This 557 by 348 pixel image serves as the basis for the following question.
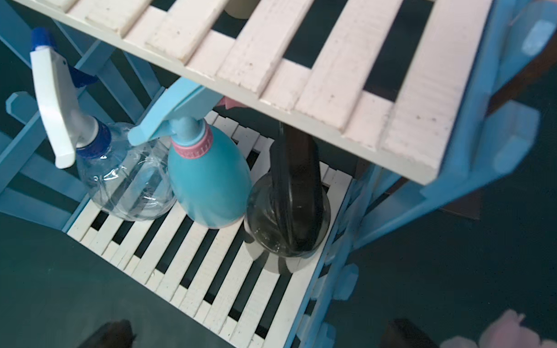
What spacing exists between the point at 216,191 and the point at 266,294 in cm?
12.8

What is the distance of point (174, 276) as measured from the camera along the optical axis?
0.340 m

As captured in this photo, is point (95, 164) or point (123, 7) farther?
point (95, 164)

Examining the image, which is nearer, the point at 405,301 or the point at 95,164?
the point at 95,164

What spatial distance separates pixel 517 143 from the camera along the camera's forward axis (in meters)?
0.085

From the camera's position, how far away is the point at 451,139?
0.107 metres

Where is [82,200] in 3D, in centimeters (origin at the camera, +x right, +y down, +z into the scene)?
(-24.4, 3.0, 35.6)

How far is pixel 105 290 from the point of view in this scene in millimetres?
335

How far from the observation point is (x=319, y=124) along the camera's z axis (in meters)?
0.110

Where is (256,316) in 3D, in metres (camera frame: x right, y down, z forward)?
(-0.026, 0.144, 0.330)

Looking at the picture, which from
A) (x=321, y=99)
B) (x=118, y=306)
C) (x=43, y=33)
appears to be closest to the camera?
(x=321, y=99)

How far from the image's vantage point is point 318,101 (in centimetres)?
11.1

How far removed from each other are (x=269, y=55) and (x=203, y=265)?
0.281 m

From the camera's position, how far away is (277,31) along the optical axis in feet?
0.397

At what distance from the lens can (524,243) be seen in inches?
15.21

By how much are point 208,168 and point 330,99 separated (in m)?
0.173

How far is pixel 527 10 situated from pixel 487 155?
0.053m

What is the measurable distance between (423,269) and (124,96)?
39.4 cm

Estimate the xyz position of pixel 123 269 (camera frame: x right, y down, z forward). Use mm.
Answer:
(-181, 103, 339)

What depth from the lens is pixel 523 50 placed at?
10.3cm

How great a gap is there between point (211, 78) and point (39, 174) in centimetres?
26.8

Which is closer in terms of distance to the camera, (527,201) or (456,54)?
(456,54)

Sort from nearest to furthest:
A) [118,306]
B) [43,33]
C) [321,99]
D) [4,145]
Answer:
[321,99], [43,33], [4,145], [118,306]
